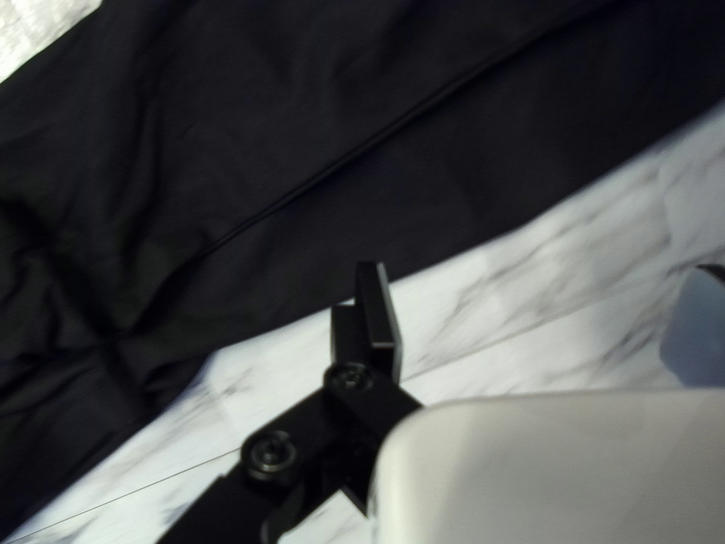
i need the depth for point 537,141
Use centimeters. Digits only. 31.9
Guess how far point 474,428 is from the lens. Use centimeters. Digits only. 7.4
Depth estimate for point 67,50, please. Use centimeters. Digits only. 26.2
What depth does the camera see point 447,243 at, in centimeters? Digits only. 32.4
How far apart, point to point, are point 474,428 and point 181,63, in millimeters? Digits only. 260
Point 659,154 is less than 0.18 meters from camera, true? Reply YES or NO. NO
